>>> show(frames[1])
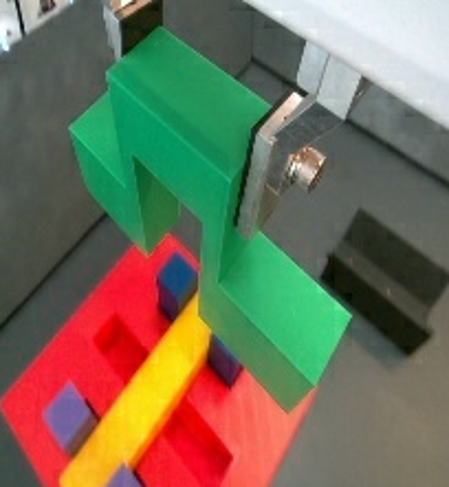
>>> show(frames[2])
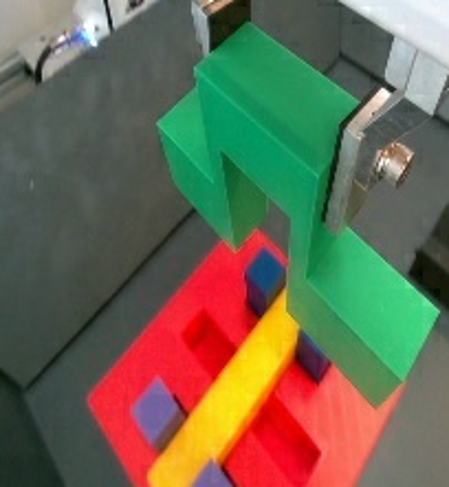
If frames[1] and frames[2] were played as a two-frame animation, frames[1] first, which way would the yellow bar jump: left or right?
Right
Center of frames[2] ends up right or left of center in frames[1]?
Left
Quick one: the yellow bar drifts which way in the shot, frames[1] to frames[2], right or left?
Right
